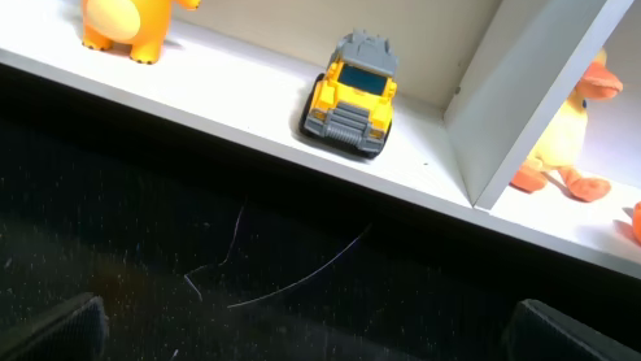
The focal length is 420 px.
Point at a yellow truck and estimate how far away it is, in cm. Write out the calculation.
Pixel: (347, 113)
Opposite edges: (318, 77), (391, 103)
Apparent size = √((391 − 318)² + (103 − 77)²) = 77 px
Actual size ≈ 5.4 cm
Distance = focal length × actual size ÷ apparent size = 420 × 5.4 ÷ 77 = 29.5 cm
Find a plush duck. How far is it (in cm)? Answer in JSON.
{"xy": [554, 155], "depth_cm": 35.3}
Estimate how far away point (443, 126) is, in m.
0.416
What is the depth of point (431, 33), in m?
0.418
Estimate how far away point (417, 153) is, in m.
0.349
